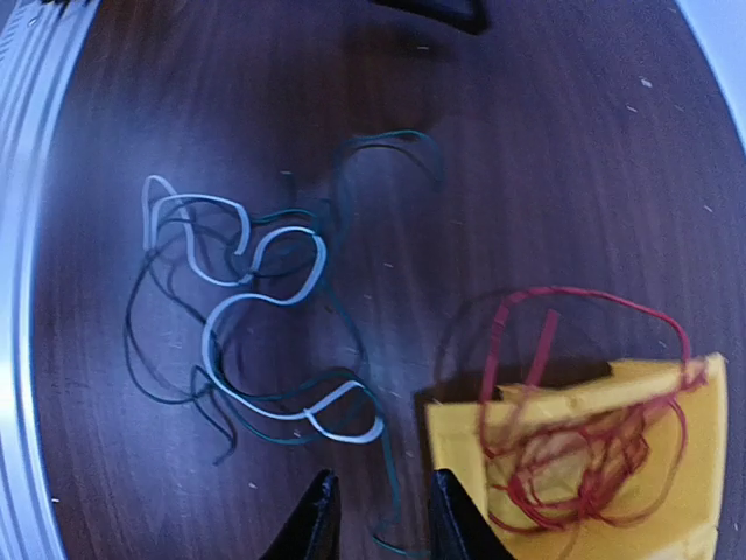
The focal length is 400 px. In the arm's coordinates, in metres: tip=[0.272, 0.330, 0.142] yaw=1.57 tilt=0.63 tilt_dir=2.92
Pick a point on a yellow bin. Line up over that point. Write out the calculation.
Yellow bin: pixel (680, 531)
Where the gripper would land: (349, 418)
Offset right in the picture ≈ 0.192 m
Offset up in the picture ≈ -0.088 m
Picture right, in the arm's axes = (cos(yaw), sin(yaw)) = (cos(1.57), sin(1.57)) = (0.001, 1.000)
Picture up, in the arm's axes = (-sin(yaw), cos(yaw)) = (-1.000, 0.001)
Move = offset right × picture right + offset up × picture up = 0.192 × (0.001, 1.000) + (-0.088) × (-1.000, 0.001) = (0.088, 0.192) m
Target = tip + move = (0.272, 0.330) + (0.088, 0.192) = (0.360, 0.522) m
Distance to move = √(0.088² + 0.192²) = 0.211 m
Lined up to begin with (within 0.02 m)? 0.211 ≥ 0.02, so no
